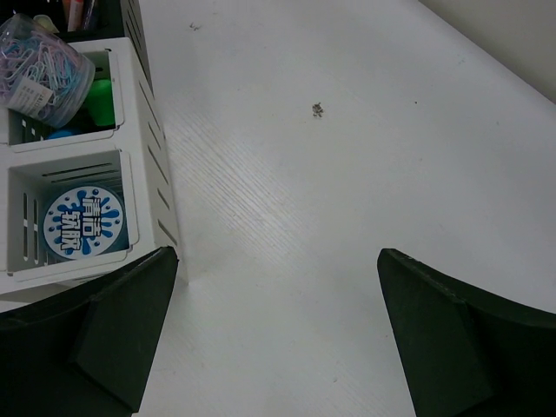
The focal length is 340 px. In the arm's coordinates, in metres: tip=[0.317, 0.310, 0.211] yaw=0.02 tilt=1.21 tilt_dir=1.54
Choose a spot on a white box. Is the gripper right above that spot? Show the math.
White box: pixel (124, 158)
Spot straight below the gripper: (254, 299)
Offset right in the picture ≈ -0.098 m
Offset up in the picture ≈ 0.083 m
Picture right, in the arm's axes = (cos(yaw), sin(yaw)) = (cos(0.02), sin(0.02)) = (1.000, 0.020)
Picture up, in the arm's axes = (-sin(yaw), cos(yaw)) = (-0.020, 1.000)
Move = offset right × picture right + offset up × picture up = -0.098 × (1.000, 0.020) + 0.083 × (-0.020, 1.000) = (-0.100, 0.081) m
New position = tip + move = (0.317, 0.310) + (-0.100, 0.081) = (0.217, 0.391) m
Distance to move = √((-0.100)² + 0.081²) = 0.129 m
Lined up (within 0.02 m)? 0.129 ≥ 0.02, so no
